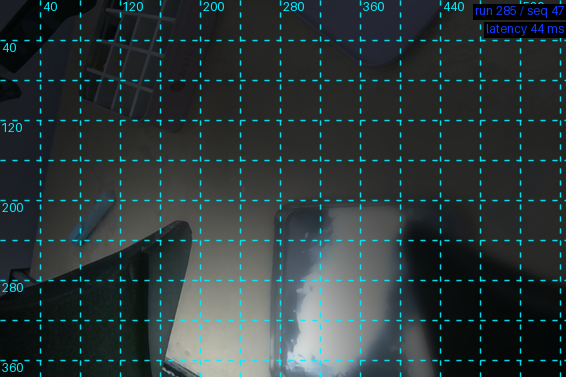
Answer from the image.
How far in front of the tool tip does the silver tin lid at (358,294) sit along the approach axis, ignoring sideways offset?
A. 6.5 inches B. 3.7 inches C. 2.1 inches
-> C
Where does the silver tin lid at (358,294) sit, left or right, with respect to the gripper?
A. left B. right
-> B
